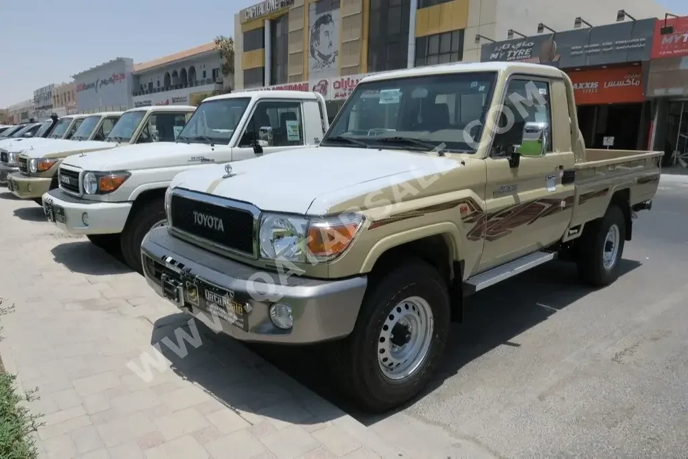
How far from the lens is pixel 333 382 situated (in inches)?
126

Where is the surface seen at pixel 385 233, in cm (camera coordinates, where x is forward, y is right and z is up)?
(297, 24, -2)

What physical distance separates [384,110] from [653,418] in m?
2.89

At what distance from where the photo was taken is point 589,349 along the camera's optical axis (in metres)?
4.26

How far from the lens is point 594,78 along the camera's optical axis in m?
21.7

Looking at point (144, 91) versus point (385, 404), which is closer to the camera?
point (385, 404)

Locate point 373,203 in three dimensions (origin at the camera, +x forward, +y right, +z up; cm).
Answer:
(295, 17, 15)

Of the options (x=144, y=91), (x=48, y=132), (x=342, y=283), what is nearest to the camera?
(x=342, y=283)

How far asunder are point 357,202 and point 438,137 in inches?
50.2

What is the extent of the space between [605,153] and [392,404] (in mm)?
4902

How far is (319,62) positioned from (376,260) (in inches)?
1309

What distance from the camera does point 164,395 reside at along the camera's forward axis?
3.30m

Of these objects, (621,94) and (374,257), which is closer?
(374,257)

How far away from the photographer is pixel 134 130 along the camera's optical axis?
27.3ft

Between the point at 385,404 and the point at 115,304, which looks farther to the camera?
the point at 115,304

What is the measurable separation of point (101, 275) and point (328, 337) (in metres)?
4.13

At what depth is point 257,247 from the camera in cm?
296

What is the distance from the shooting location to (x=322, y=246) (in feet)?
9.04

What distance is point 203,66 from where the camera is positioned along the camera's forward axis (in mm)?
46812

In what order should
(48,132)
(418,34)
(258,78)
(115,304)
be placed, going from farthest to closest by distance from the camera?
(258,78) > (418,34) > (48,132) > (115,304)

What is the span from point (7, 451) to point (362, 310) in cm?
195

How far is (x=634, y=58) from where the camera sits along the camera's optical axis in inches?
782

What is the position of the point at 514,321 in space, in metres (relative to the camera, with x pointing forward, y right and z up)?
(4.87, 1.59, -0.86)
